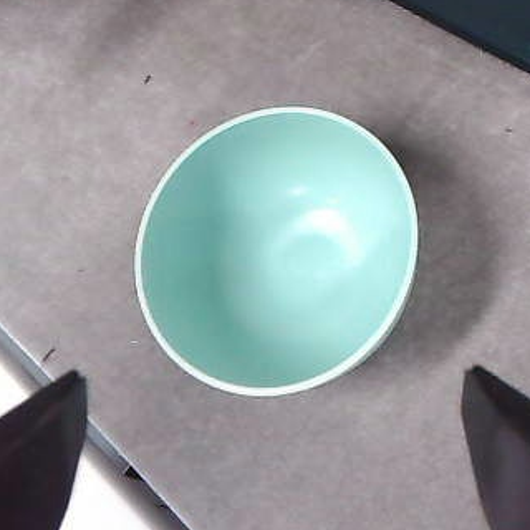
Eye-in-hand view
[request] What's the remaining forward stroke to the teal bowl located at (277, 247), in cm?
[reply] ~21.7 cm
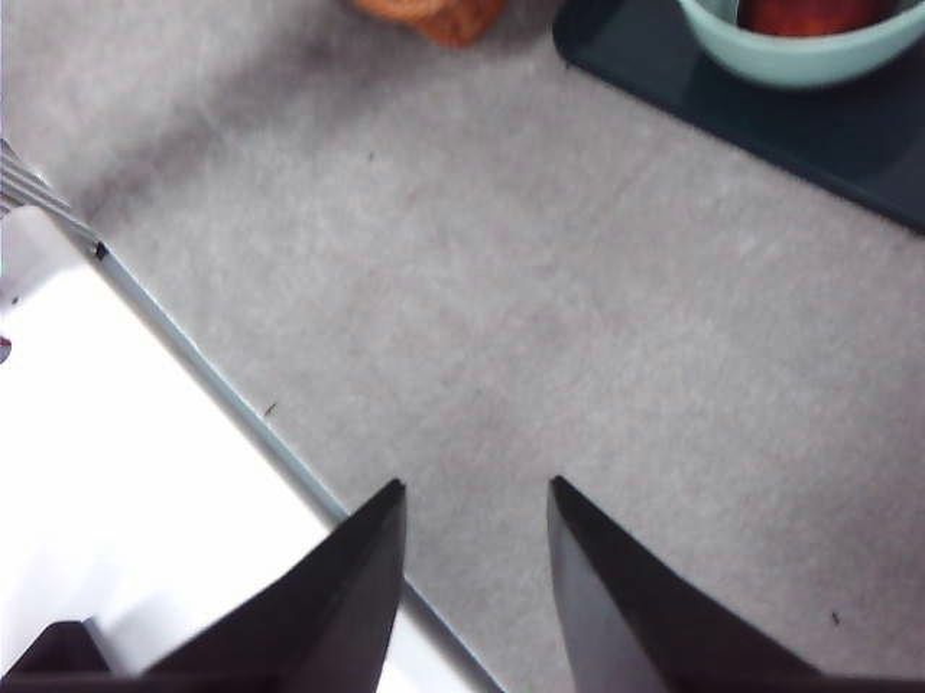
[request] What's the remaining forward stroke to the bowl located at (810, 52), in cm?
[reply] ~16.7 cm
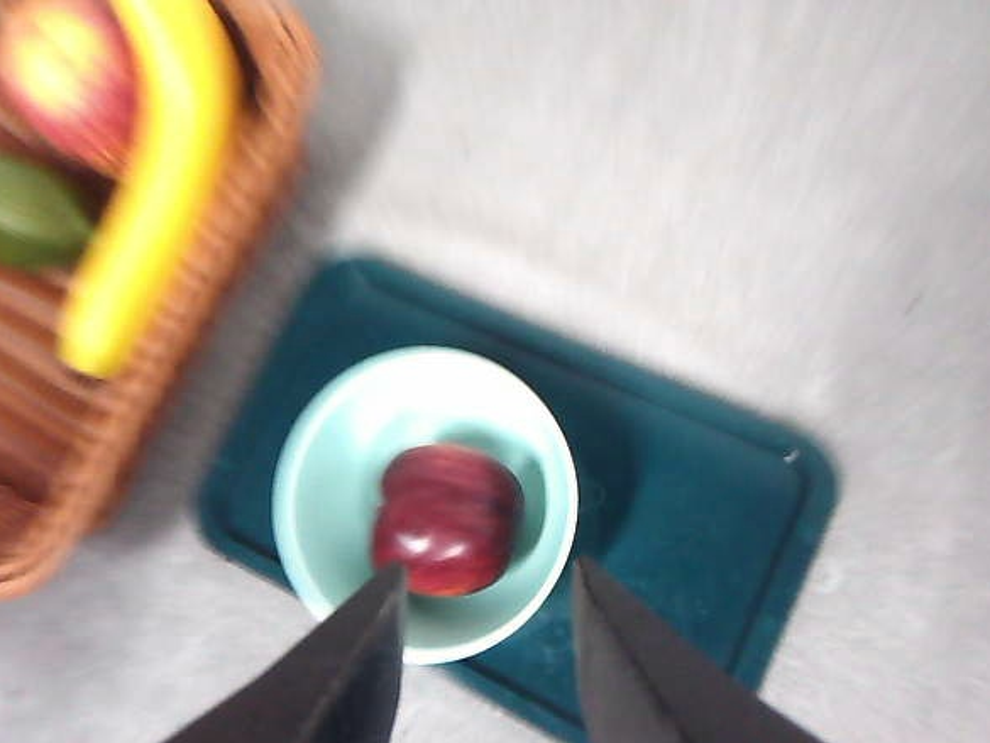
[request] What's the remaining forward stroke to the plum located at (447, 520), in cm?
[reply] ~15.9 cm
